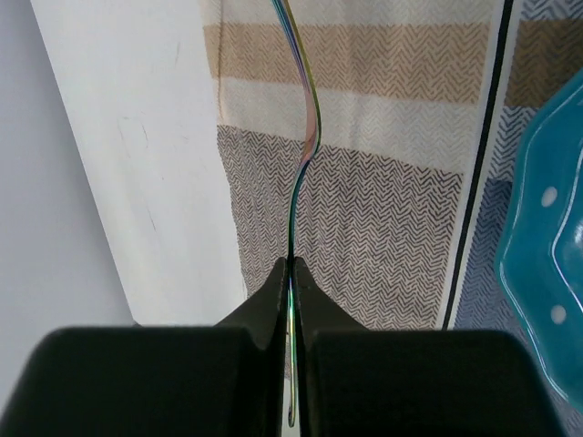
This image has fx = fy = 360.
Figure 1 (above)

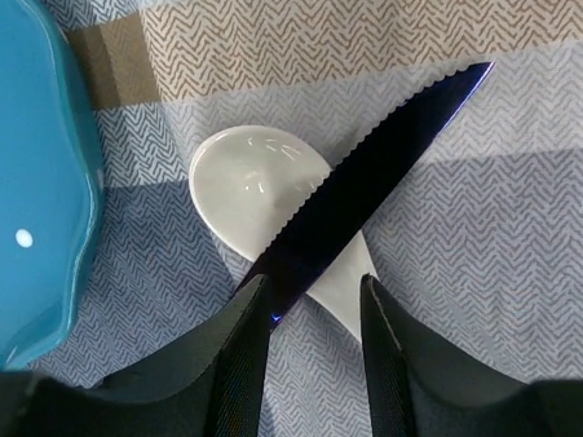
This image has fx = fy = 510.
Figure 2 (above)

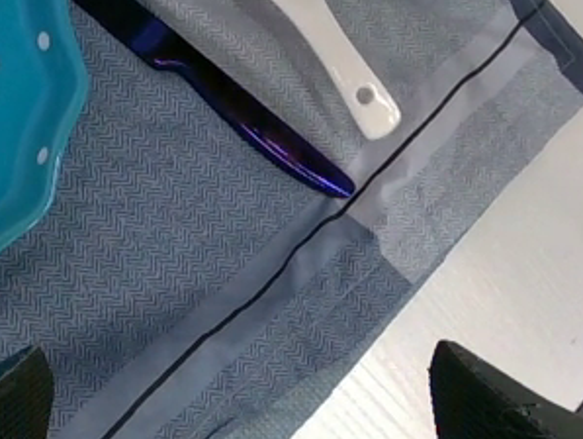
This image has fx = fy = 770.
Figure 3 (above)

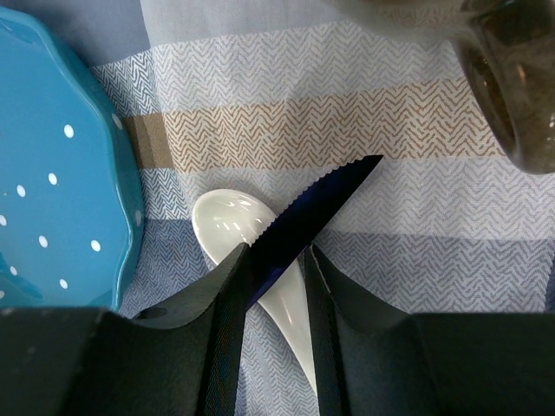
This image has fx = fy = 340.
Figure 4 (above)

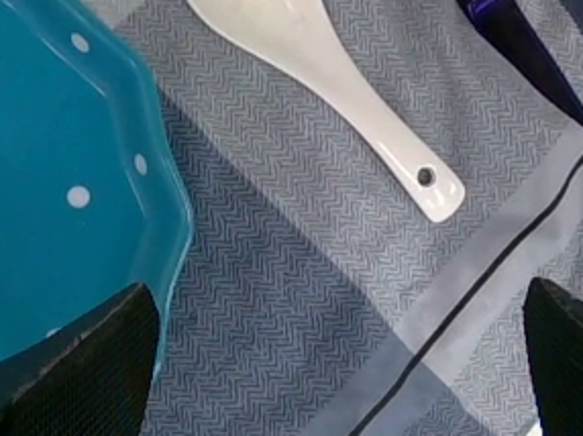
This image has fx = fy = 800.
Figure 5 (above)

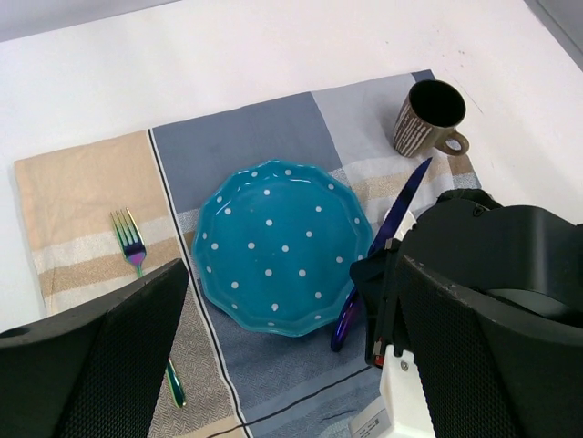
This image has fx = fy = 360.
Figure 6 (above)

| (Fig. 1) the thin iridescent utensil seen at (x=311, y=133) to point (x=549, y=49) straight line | 9.9 cm |
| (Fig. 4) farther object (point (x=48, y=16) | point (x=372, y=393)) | point (x=48, y=16) |
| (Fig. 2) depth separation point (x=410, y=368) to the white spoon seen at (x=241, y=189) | 8.2 cm |
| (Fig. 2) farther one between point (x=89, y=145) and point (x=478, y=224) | point (x=89, y=145) |
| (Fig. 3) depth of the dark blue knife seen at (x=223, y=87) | 33.9 cm |
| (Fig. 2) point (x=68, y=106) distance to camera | 15.9 cm |
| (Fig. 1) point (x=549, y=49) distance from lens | 11.0 cm |
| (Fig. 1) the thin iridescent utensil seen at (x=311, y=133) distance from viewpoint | 17.8 cm |
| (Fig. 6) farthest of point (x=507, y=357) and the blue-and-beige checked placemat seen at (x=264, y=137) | the blue-and-beige checked placemat seen at (x=264, y=137) |
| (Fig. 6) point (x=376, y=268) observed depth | 31.4 cm |
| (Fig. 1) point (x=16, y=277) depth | 40.3 cm |
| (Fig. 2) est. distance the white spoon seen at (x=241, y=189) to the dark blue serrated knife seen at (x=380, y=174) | 4.5 cm |
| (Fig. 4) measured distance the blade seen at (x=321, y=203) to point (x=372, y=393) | 8.8 cm |
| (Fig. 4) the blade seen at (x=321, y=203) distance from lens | 13.4 cm |
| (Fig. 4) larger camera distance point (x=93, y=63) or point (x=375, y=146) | point (x=93, y=63) |
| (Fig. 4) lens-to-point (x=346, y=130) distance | 12.9 cm |
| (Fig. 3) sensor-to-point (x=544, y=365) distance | 38.3 cm |
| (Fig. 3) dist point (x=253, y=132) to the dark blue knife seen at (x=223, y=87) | 2.3 cm |
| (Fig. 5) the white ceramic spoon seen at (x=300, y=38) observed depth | 26.9 cm |
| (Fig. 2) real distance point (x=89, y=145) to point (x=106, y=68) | 2.8 cm |
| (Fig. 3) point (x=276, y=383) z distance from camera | 31.9 cm |
